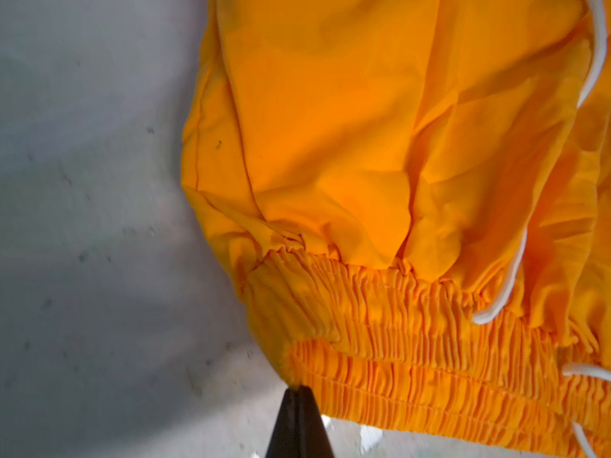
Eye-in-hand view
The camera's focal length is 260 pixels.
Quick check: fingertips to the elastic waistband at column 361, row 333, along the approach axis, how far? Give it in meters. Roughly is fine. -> around 0.03 m
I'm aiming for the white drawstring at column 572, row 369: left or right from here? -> right
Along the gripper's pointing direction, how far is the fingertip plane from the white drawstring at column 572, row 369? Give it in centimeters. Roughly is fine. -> around 4 cm
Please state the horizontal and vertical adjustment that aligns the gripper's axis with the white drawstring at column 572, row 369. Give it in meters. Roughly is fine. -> 0.16 m right; 0.03 m down
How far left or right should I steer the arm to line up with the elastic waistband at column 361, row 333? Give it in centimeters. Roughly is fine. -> 3 cm right
